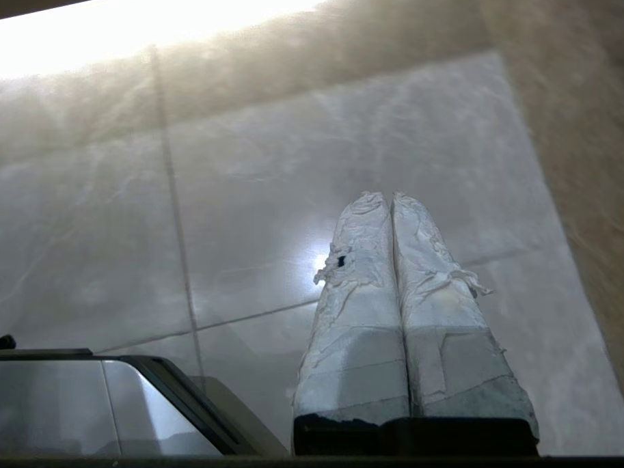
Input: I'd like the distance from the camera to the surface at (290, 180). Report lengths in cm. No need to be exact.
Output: Around 70 cm.
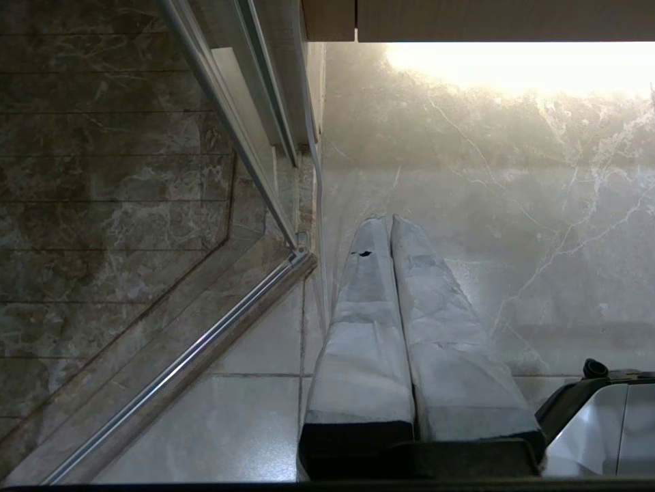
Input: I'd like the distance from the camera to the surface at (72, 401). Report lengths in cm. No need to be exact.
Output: Around 63 cm.
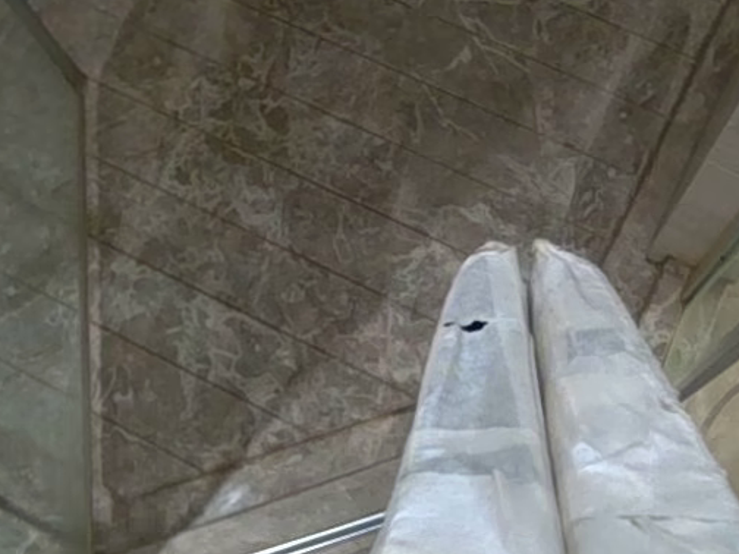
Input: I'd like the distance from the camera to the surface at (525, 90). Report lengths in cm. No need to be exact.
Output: Around 106 cm.
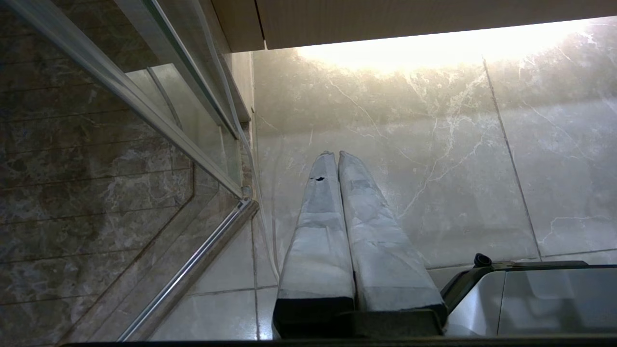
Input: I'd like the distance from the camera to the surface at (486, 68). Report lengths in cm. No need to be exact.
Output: Around 76 cm.
